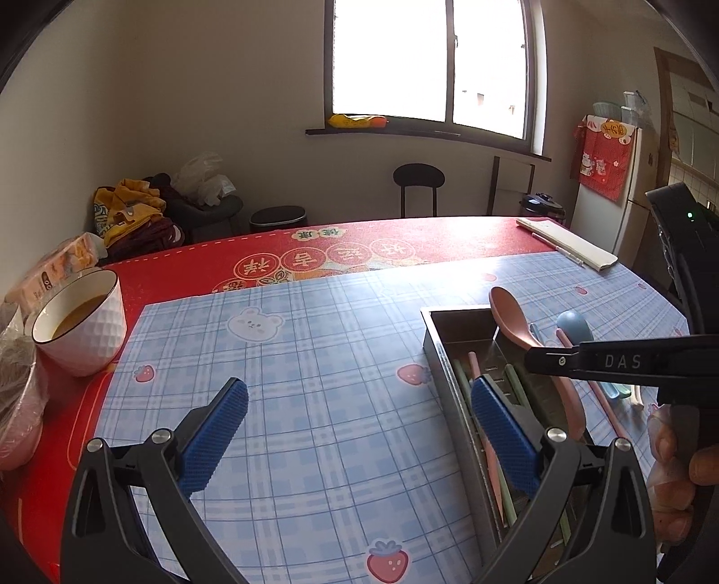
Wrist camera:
range to the spot at (230, 312) (cm) ... 30.5
sensor-to-spot at (179, 387) distance (cm) ... 21.0
additional distance the spot at (247, 215) beyond the spot at (271, 512) (cm) ... 98.7
